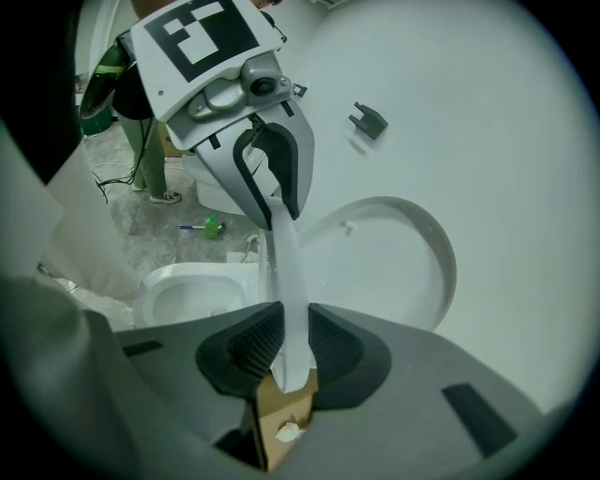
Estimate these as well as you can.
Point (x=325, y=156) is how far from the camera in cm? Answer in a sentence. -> The estimated depth of point (x=325, y=156) from the camera is 78.9 cm.
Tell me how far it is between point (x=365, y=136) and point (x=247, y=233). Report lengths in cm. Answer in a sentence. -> As the crow flies, point (x=365, y=136) to point (x=247, y=233) is 101.5 cm.
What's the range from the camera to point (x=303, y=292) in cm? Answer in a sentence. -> The estimated depth of point (x=303, y=292) from the camera is 11.6 cm.
